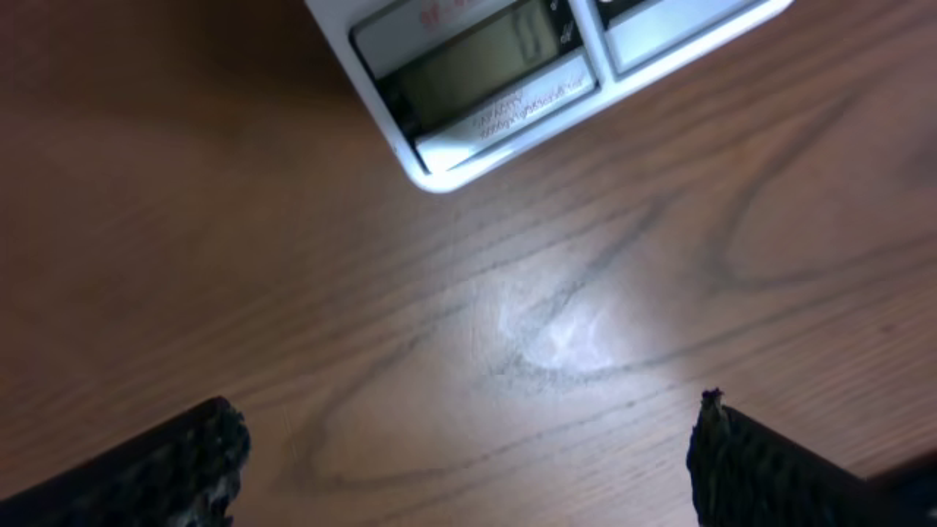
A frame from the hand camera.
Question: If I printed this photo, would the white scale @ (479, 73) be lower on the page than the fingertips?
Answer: no

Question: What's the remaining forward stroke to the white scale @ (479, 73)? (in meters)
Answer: 0.099 m

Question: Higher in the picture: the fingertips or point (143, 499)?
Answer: the fingertips

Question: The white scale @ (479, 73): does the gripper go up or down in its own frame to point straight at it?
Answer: up

